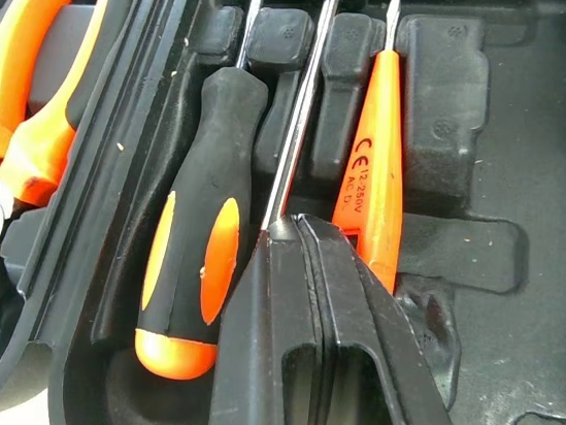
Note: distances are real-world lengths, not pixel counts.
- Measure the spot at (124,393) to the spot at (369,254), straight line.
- around 0.072 m
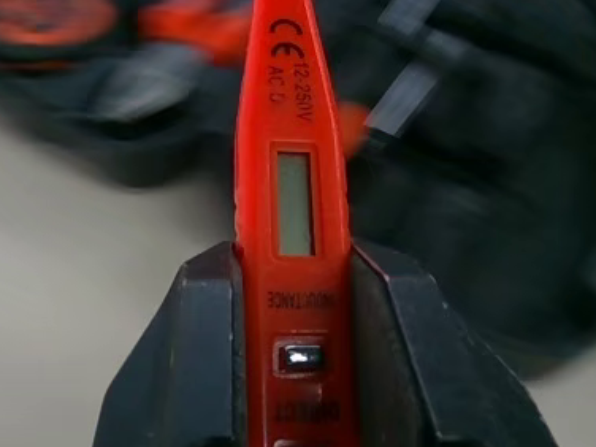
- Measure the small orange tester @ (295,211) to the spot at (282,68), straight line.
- around 0.024 m
